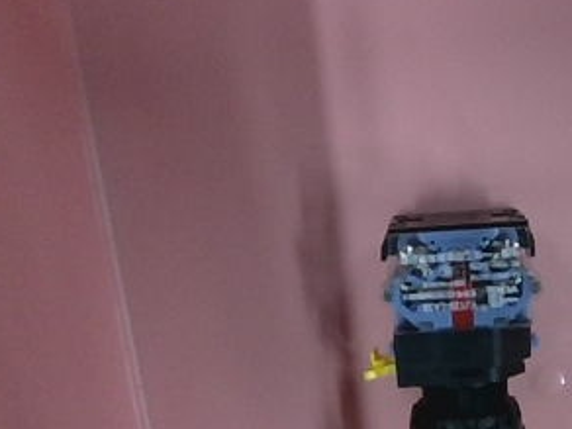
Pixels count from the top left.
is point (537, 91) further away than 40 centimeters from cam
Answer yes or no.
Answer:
No.
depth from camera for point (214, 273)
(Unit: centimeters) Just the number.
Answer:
24.0
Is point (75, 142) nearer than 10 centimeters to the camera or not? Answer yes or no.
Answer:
No.
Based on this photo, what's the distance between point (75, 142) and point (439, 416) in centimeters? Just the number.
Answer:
11.1
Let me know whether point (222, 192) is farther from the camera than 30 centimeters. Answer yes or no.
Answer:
No.
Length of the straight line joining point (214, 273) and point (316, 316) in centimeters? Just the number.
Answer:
2.9
